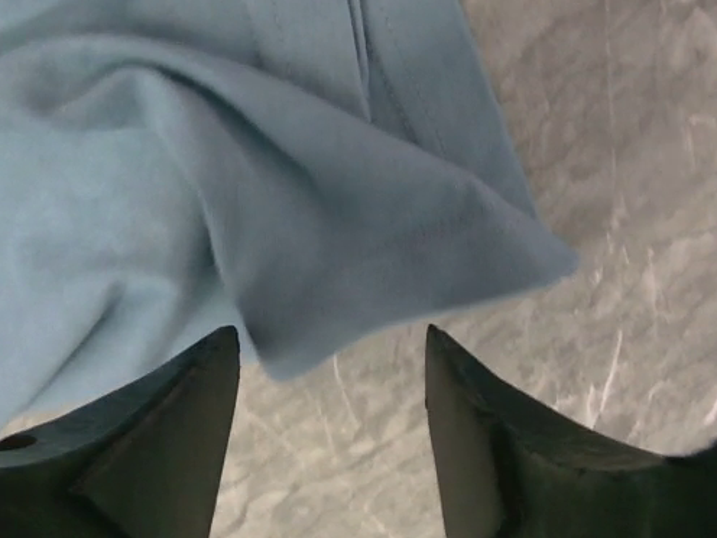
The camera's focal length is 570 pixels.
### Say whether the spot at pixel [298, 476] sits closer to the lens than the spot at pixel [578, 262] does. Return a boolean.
False

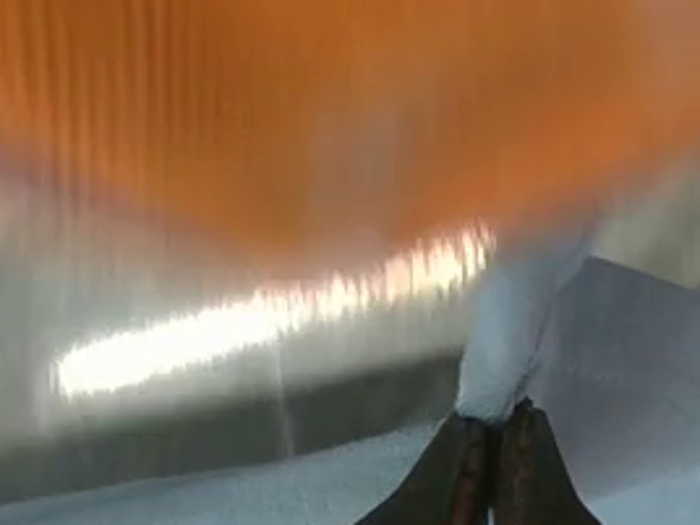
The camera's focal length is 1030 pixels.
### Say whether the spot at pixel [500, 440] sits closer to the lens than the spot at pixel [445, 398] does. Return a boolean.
True

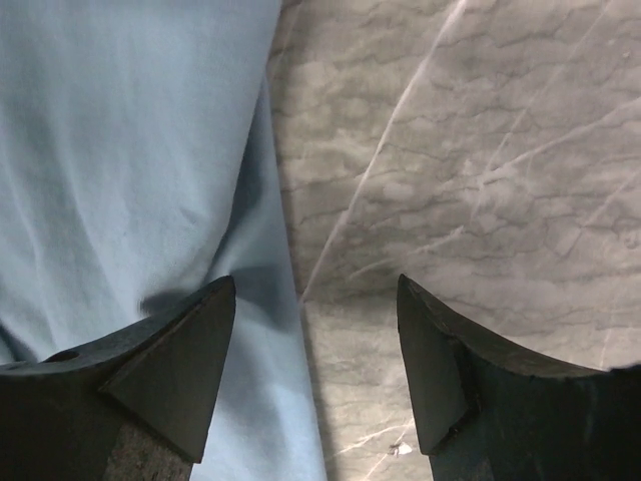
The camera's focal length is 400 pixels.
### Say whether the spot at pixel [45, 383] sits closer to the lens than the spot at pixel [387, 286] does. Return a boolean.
True

